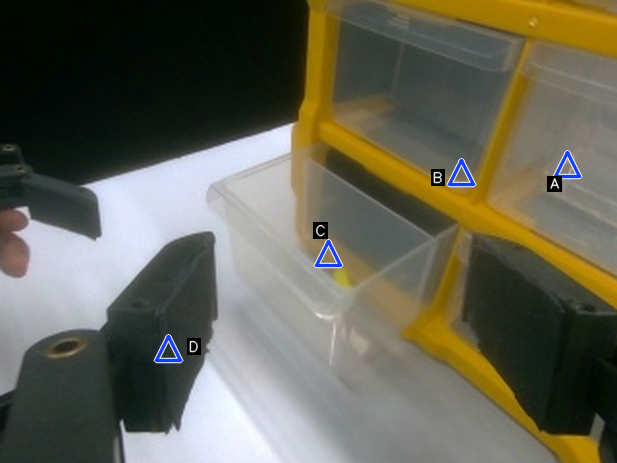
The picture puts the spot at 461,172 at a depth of 22.5 cm.
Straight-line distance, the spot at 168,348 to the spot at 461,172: 19.5 cm.
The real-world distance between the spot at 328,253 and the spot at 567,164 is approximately 17.0 cm.
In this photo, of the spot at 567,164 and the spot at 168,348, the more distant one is the spot at 567,164.
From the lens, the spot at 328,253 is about 31.8 cm away.
